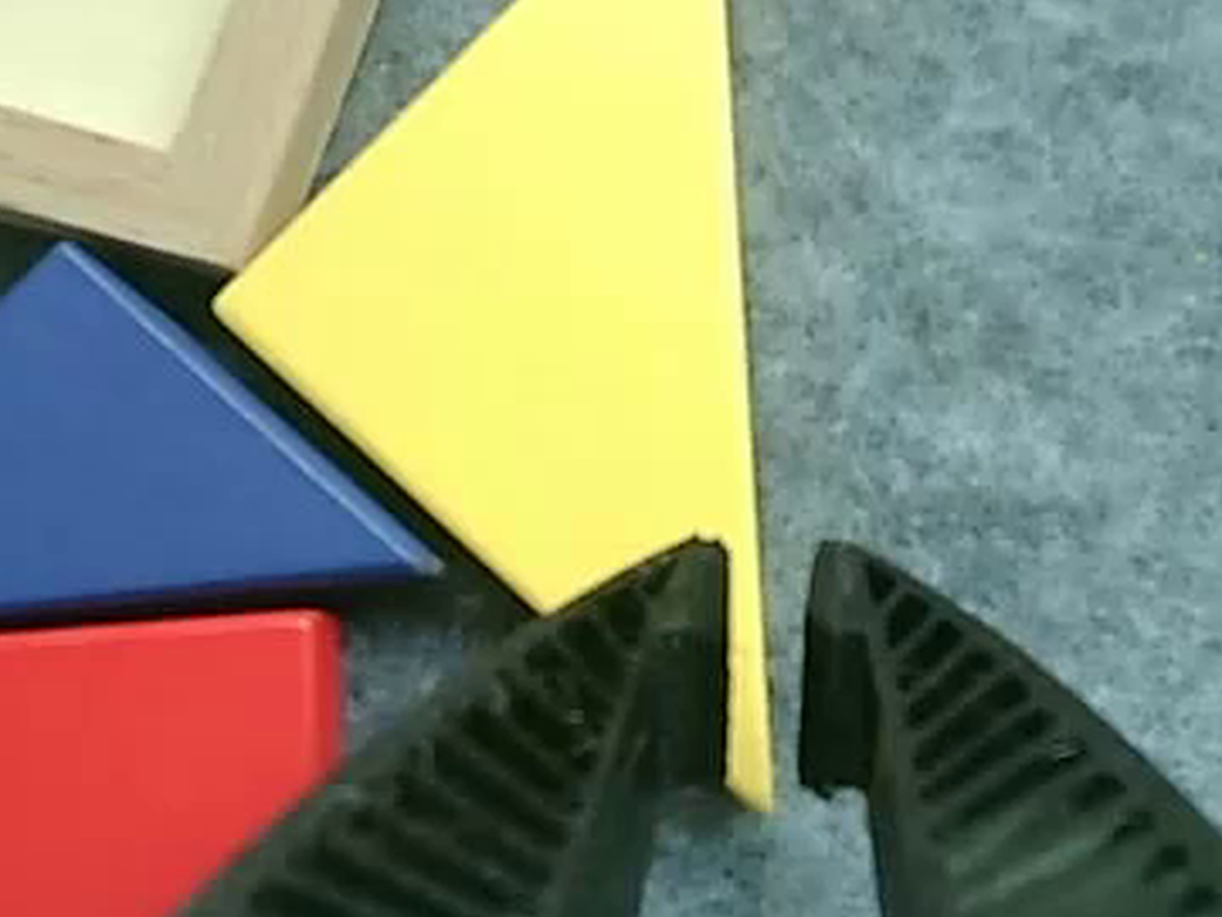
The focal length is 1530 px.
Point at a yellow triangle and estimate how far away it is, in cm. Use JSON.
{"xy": [504, 297], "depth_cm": 14.2}
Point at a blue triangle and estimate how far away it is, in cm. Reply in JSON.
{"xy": [76, 466], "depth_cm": 13.6}
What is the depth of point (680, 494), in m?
0.14
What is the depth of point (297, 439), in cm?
13.8
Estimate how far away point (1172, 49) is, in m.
0.16
